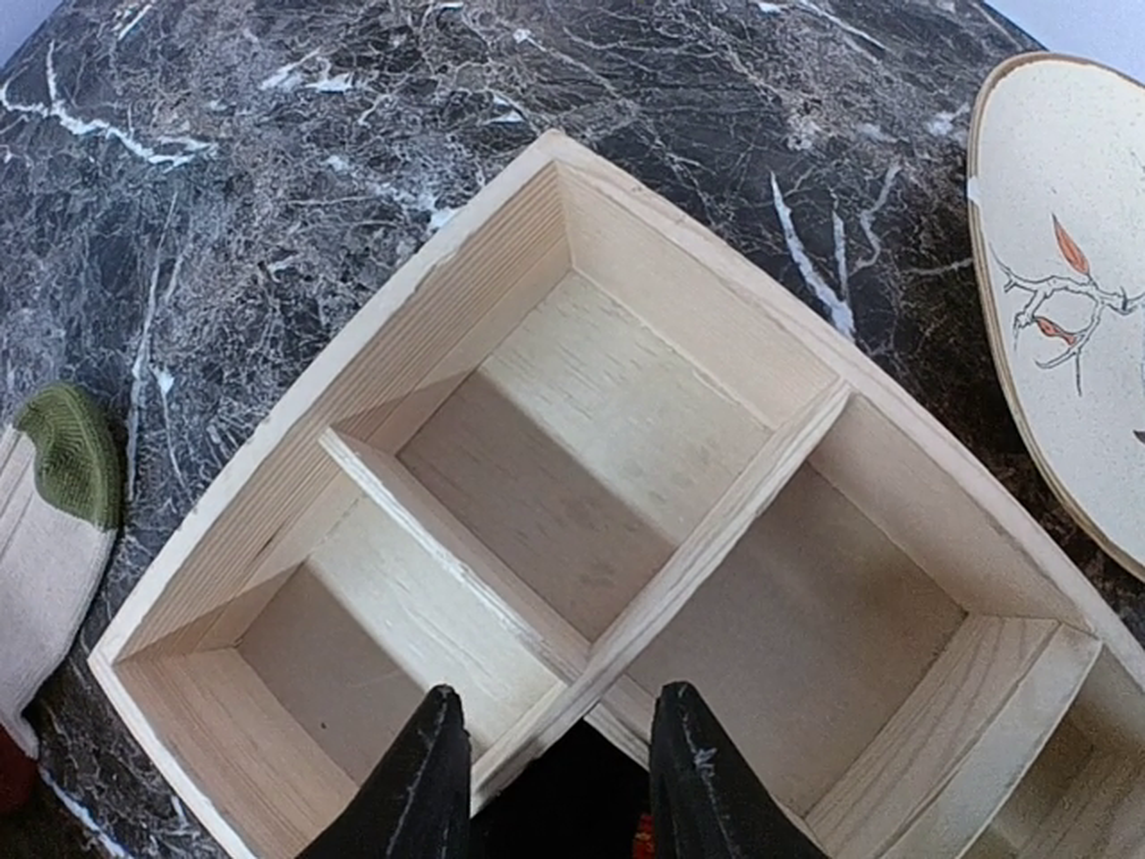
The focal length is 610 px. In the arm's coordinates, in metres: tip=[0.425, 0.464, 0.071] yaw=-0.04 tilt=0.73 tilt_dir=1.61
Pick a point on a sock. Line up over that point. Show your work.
Sock: at (61, 475)
Going straight down, the gripper lands at: (559, 740)
Offset right in the picture ≈ -0.174 m
Offset up in the picture ≈ 0.055 m
Picture right, in the arm's axes = (cos(yaw), sin(yaw)) = (cos(-0.04), sin(-0.04)) = (0.999, -0.040)
Picture up, in the arm's axes = (-sin(yaw), cos(yaw)) = (0.040, 0.999)
Move = offset right · picture right + offset up · picture up = -0.174 · (0.999, -0.040) + 0.055 · (0.040, 0.999) = (-0.172, 0.062) m
Target = tip + move = (0.425, 0.464) + (-0.172, 0.062) = (0.253, 0.526) m
Distance to move = √((-0.172)² + 0.062²) = 0.183 m
Lined up before the move (within 0.02 m)? 0.183 ≥ 0.02, so no
